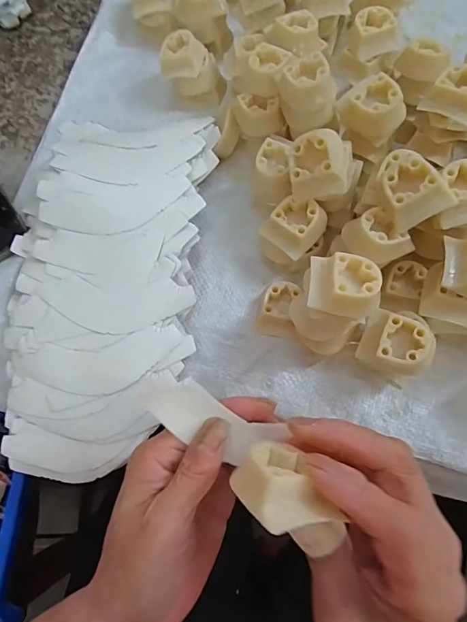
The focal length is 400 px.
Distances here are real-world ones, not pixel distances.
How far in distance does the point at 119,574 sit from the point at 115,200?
247 mm

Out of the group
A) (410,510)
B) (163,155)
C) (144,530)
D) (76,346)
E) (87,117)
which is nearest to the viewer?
(410,510)

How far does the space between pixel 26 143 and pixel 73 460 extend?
29.6 cm

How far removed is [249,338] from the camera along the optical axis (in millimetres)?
305

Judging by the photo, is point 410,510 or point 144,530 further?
point 144,530

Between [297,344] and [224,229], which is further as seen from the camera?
[224,229]

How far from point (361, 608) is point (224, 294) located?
0.215 metres

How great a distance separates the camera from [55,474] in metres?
0.284

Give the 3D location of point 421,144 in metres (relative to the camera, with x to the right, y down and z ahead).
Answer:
(0.154, -0.136, 0.325)

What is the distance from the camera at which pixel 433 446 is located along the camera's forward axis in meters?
0.277

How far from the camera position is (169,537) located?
0.181 m

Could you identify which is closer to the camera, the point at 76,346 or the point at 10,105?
the point at 76,346

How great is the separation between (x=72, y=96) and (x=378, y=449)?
1.338ft

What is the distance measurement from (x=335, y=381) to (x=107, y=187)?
231 mm

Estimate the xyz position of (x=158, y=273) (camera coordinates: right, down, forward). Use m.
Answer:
(-0.056, -0.028, 0.297)

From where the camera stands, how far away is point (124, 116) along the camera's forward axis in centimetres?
38.3

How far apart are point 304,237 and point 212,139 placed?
5.07 inches

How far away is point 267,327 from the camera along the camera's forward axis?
30.5 centimetres

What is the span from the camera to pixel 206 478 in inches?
7.63

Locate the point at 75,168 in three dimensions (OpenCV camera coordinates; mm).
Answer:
(-126, -113, 315)

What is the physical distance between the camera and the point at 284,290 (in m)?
0.304

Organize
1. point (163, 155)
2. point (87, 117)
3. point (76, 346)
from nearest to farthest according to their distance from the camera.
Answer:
point (76, 346) → point (163, 155) → point (87, 117)

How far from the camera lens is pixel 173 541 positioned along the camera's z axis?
182mm
